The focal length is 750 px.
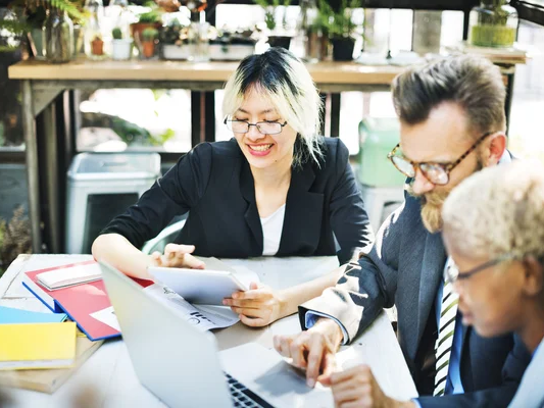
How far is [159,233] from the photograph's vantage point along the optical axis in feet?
7.79

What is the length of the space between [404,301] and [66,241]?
7.72 feet

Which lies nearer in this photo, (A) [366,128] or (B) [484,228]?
(B) [484,228]

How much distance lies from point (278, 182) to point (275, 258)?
0.27m

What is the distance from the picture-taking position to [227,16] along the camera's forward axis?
3892 mm

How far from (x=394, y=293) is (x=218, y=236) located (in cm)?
67

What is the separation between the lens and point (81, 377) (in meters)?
1.41

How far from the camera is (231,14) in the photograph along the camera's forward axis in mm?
3892

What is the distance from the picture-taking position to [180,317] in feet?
3.58

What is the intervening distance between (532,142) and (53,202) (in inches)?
93.9

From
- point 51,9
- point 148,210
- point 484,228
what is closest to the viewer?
point 484,228

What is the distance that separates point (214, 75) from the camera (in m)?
3.29

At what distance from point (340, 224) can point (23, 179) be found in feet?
7.61

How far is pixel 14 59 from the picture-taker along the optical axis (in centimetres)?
384

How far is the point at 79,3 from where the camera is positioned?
343 centimetres

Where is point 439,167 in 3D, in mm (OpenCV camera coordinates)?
(326, -70, 1452)

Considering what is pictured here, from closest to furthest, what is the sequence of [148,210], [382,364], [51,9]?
[382,364]
[148,210]
[51,9]

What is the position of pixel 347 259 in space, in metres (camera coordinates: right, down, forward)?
(0.21, 0.16, 2.11)

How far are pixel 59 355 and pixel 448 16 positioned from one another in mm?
3134

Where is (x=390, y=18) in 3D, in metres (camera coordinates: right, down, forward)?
(0.62, -0.98, 3.94)

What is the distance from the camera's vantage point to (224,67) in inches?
130

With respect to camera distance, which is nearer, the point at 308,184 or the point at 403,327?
the point at 403,327

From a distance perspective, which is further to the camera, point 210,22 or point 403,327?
point 210,22
